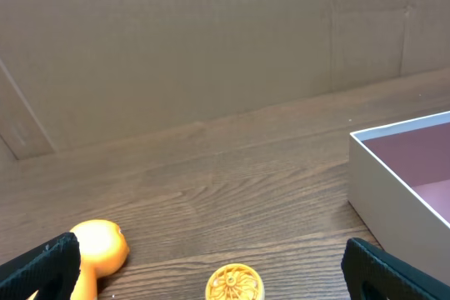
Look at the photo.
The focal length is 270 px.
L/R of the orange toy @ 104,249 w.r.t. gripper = left
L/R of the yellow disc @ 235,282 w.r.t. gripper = right
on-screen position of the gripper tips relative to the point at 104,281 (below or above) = above
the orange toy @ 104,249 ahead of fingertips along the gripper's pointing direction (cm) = 13
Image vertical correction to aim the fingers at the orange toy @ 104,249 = down
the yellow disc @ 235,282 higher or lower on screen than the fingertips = lower
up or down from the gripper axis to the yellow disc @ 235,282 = down
